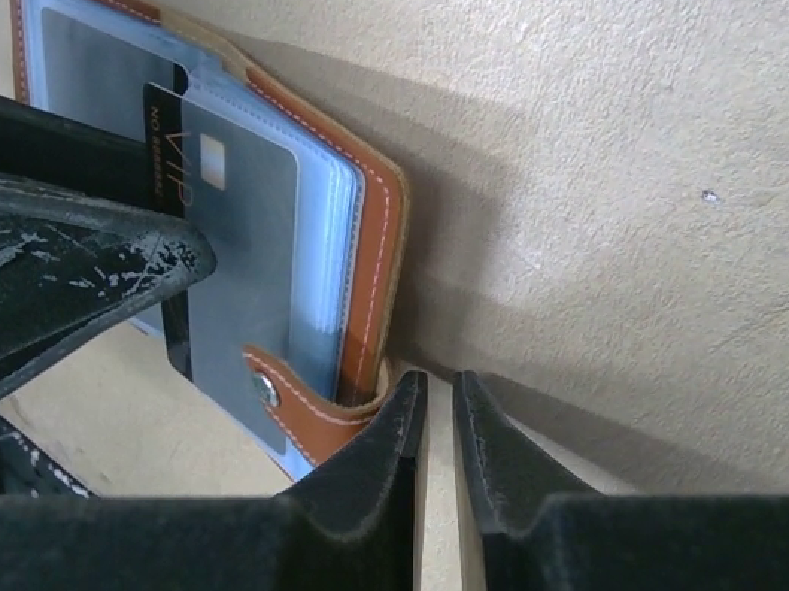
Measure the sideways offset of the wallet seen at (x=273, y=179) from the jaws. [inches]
1.4in left.
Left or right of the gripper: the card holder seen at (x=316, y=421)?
Left.
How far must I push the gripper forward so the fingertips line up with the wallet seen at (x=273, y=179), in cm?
2.7cm.
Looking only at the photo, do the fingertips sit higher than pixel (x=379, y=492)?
Yes.
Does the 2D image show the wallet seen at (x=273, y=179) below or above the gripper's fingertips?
Above.
